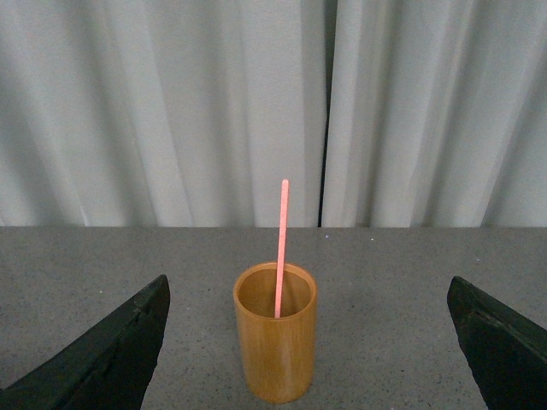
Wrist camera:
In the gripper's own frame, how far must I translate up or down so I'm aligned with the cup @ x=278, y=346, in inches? 7.5 inches down
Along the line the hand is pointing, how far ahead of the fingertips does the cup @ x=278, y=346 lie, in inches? 5.0 inches
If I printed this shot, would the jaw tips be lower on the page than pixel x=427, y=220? yes
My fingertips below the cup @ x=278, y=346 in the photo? no
